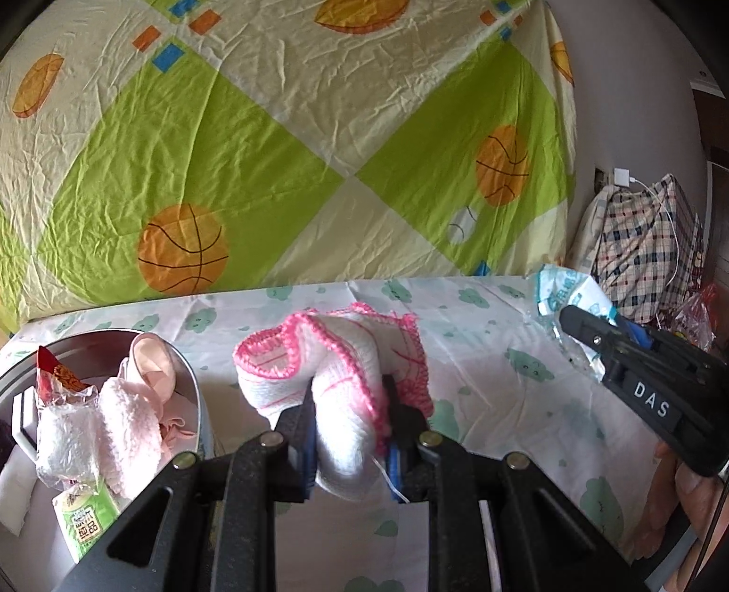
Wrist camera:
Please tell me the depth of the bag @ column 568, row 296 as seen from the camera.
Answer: 14.6 cm.
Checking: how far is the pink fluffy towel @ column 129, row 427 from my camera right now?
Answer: 10.4 cm.
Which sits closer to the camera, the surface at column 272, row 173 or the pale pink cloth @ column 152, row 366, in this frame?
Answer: The pale pink cloth @ column 152, row 366.
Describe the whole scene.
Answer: A black gripper holds a white and pink cloth above a pale, printed surface, with a round container of assorted small items on the left. A fabric backdrop hangs behind, and on the right a hand is near a black device arm with a blue and white packet beyond it. Checked fabric hangs near a white plug on the grey wall in the background.
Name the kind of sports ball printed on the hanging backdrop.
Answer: Basketballs
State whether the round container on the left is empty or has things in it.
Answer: It has things in it
